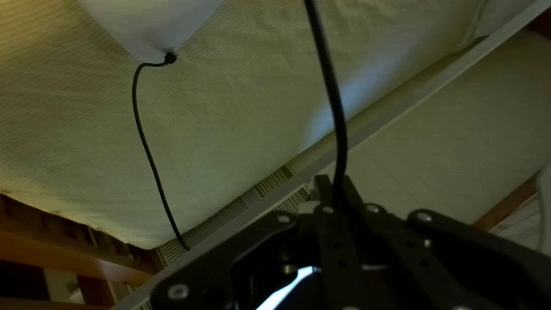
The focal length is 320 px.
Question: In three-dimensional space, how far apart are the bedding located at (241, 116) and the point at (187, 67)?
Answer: The actual distance between the bedding located at (241, 116) and the point at (187, 67) is close to 26.3 cm.

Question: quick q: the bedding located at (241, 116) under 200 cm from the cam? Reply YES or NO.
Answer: YES

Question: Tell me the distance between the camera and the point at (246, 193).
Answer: From the viewpoint of this photo, the point at (246, 193) is 132.1 cm away.

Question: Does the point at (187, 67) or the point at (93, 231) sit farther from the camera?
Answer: Between the point at (187, 67) and the point at (93, 231), the object deeper in the scene is the point at (93, 231).

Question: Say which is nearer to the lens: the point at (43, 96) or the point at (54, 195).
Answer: From the camera's viewpoint, the closer of the point at (43, 96) and the point at (54, 195) is the point at (43, 96).

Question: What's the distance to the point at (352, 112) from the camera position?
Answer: The depth at the point at (352, 112) is 126.6 cm.

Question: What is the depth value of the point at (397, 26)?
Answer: Judging by eye, the point at (397, 26) is 100.9 cm from the camera.

